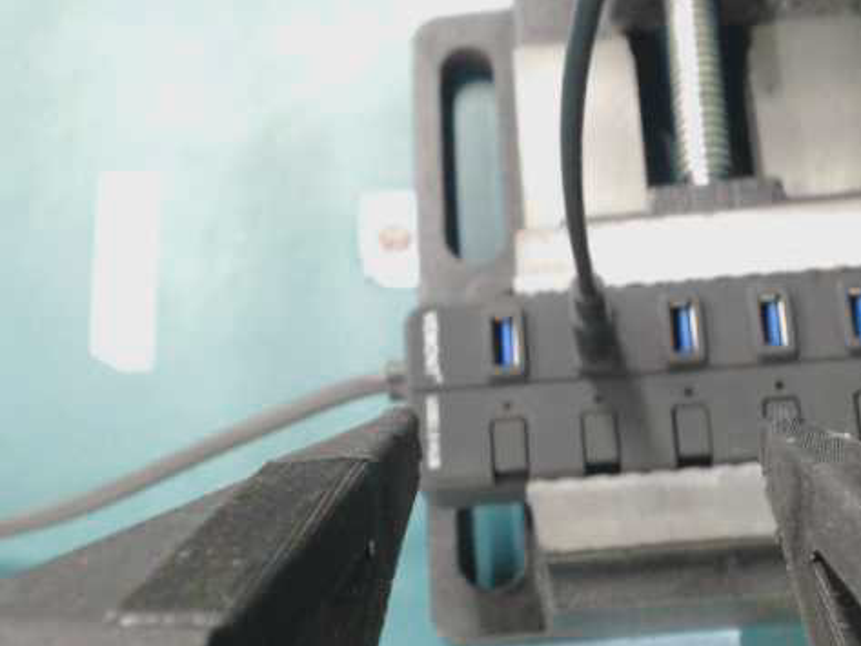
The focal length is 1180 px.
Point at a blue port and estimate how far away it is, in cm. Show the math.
Position in the image: (774, 315)
Edge pixels: (773, 297), (773, 346)
Span in the image = 346 - 297 = 49 px
Physical span ≈ 1.2 cm
Depth = focal length * physical span / span in the image = 1180 * 1.2 / 49 = 28.9 cm
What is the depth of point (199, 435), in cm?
33.1
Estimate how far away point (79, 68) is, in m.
0.37
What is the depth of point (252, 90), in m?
0.36
